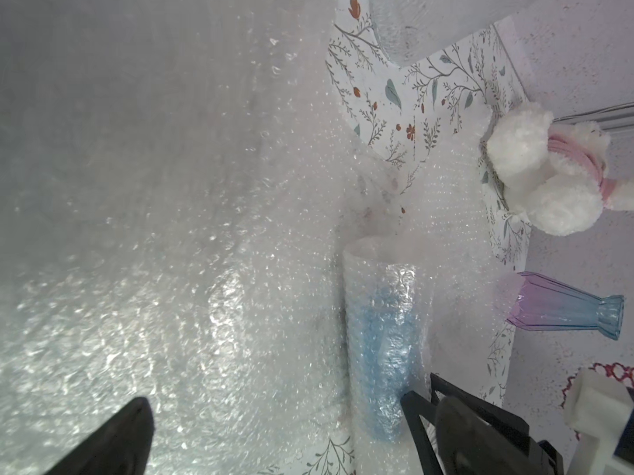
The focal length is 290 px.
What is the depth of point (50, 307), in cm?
13.9
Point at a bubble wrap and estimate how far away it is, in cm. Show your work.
Location: (386, 285)
Endpoints: (350, 375), (424, 371)
Span in pixels = √((424 - 350)² + (375 - 371)²) = 74 px
Actual span ≈ 6.0 cm
Depth = focal length × actual span / span in pixels = 290 × 6.0 / 74 = 23.5 cm
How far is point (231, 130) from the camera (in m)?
0.187
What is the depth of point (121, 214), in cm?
15.4
